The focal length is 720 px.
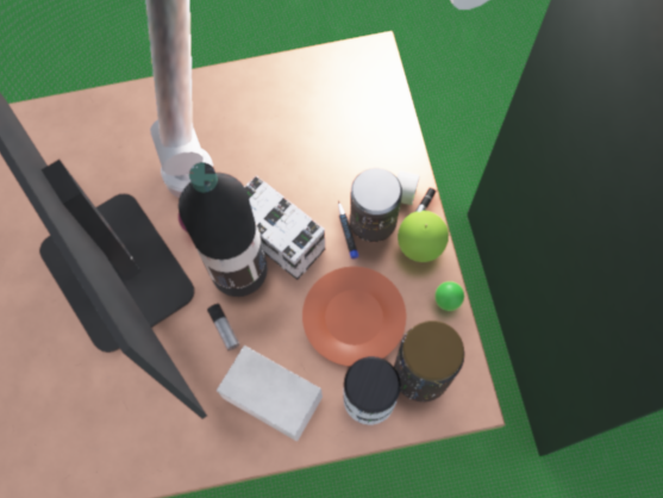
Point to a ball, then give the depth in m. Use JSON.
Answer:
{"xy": [449, 296], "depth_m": 1.039}

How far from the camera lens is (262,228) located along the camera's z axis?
1.04 metres

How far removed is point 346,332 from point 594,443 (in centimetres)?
112.4

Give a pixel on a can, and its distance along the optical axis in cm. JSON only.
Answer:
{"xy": [375, 204], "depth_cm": 101.9}

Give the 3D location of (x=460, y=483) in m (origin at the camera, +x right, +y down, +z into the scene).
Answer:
(0.331, 0.603, 1.848)

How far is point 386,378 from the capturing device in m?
0.93

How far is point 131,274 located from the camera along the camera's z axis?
1080 millimetres

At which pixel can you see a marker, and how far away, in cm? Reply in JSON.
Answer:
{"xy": [348, 232], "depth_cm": 110.9}

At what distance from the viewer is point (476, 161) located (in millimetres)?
2194

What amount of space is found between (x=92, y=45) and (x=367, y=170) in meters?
1.67

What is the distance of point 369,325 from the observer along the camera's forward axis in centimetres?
106.2

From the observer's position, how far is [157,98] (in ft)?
3.10

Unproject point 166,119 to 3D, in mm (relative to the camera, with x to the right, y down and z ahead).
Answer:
(-223, -173, 974)

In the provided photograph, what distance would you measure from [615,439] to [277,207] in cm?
129.4

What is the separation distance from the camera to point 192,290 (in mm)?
1080

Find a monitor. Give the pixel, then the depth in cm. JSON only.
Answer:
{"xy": [123, 212], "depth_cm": 113.0}

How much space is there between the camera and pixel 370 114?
3.939 ft
